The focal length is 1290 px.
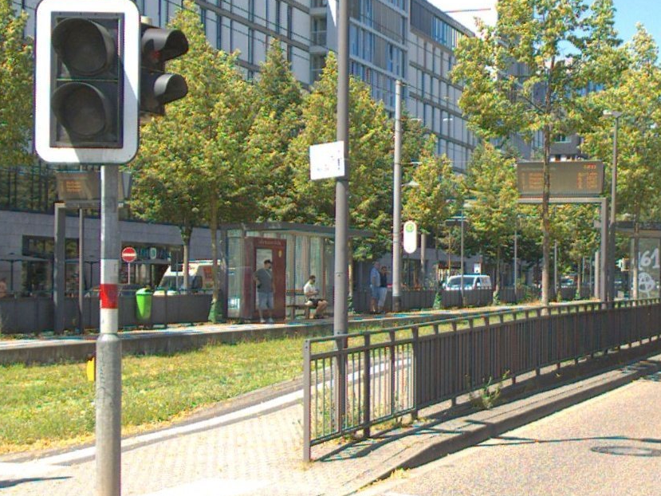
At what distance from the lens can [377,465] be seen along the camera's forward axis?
36.4 feet

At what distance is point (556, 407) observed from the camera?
1595 cm

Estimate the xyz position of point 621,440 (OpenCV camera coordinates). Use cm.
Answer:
(314, 198, 1372)

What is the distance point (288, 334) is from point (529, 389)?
15761 millimetres

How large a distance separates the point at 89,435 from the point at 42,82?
14009 mm

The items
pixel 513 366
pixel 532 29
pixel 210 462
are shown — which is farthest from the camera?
pixel 532 29

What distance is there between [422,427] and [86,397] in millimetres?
6311

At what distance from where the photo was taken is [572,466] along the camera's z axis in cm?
1164

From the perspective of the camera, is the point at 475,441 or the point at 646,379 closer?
the point at 475,441

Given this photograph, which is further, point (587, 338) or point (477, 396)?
point (587, 338)

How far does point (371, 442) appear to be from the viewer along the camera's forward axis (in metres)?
12.2

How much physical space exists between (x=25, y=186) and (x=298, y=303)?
12.5 meters

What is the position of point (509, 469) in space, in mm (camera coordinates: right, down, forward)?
(1604, 1883, 11383)

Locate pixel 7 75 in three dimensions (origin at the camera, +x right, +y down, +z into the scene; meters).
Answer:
(-6.20, -3.16, 25.25)

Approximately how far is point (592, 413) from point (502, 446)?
4.06 m

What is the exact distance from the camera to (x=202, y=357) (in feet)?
90.5

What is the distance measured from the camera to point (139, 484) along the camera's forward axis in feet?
33.3

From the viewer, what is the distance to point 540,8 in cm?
2307

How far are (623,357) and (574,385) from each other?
5.08 meters

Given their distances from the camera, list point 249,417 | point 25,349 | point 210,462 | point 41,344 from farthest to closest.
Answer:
point 41,344, point 25,349, point 249,417, point 210,462

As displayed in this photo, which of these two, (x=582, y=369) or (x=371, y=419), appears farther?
(x=582, y=369)

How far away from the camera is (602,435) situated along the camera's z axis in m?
14.2

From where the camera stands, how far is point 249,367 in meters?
24.5
